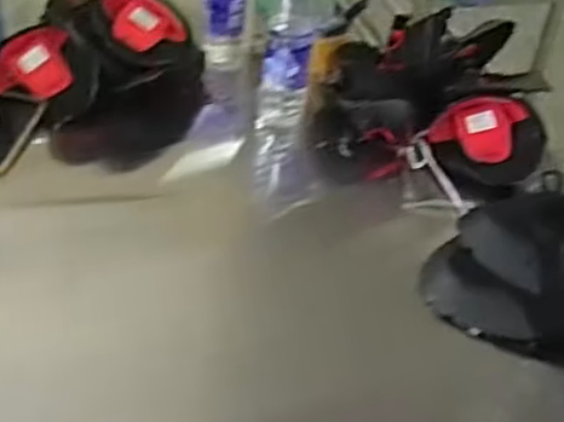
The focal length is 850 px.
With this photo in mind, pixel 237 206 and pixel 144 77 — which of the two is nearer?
pixel 144 77

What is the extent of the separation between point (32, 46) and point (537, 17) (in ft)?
3.244

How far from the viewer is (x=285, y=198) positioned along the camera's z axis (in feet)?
4.086

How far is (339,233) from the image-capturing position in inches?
54.82

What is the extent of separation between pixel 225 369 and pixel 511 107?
69.5 cm

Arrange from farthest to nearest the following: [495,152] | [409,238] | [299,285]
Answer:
[299,285], [409,238], [495,152]

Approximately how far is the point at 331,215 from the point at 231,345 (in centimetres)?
32.2

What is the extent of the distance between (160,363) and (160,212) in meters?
0.292

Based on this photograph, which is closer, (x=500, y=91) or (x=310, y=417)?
(x=500, y=91)

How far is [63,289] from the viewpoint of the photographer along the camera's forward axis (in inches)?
59.25

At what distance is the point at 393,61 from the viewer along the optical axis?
1195 mm

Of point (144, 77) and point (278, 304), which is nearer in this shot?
point (144, 77)

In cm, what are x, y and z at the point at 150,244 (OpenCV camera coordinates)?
(-22.9, 5.9, 147.8)

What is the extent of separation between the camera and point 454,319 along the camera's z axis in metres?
0.952

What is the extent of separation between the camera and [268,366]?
152.1 centimetres

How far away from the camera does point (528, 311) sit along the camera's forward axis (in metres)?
0.931

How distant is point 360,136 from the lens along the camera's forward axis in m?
1.193

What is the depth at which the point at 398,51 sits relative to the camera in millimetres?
1225

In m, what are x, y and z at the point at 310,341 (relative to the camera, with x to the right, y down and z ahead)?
(0.048, 0.225, 1.480)

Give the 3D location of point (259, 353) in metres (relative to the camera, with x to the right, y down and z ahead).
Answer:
(-0.040, 0.253, 1.520)

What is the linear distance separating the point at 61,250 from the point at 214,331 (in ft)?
1.011

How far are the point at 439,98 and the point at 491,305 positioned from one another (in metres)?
0.395

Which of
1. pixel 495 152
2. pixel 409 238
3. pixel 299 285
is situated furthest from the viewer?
pixel 299 285
